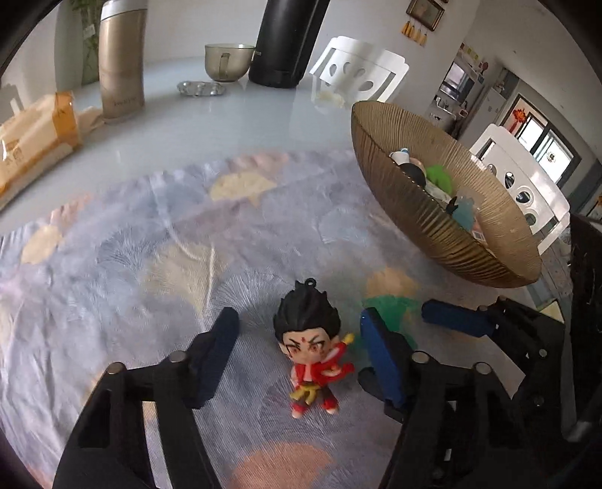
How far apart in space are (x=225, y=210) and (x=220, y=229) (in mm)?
19

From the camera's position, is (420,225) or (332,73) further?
(332,73)

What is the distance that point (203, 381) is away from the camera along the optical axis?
68 millimetres

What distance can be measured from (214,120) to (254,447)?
321 mm

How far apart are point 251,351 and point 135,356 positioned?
6.7 centimetres

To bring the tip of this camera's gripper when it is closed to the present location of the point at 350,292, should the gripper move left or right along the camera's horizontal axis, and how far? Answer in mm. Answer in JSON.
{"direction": "right", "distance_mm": 35}

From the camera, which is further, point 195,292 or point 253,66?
point 253,66

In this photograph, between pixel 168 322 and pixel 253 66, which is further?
pixel 253 66

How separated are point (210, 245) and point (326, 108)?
0.35 metres

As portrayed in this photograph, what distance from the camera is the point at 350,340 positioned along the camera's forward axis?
0.11m

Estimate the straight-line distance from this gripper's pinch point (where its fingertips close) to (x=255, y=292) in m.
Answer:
0.03

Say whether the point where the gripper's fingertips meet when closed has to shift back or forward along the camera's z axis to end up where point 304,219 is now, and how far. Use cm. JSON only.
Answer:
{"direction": "forward", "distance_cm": 4.7}

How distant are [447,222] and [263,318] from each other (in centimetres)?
12.0

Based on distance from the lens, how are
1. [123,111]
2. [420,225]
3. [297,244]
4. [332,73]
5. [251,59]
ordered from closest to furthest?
[420,225], [297,244], [123,111], [251,59], [332,73]

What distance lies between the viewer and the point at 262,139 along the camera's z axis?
0.24 m

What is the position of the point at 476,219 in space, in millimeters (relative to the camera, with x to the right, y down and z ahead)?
(238, -43, 240)

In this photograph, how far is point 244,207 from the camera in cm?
17.0

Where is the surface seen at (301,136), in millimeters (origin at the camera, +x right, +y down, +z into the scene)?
(4, -144, 263)

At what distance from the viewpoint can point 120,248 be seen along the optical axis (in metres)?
0.12

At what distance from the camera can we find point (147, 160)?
17.6 cm

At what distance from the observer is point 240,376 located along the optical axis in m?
0.10

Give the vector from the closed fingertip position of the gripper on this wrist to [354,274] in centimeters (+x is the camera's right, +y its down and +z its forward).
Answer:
(4.0, -1.9, 3.0)

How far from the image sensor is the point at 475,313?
0.12 metres

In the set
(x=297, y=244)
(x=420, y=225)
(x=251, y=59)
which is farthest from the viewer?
(x=251, y=59)

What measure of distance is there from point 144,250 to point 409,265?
8.00 inches

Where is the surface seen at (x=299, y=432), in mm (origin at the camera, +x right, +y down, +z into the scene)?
(1, 94, 94)

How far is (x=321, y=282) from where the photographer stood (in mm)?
150
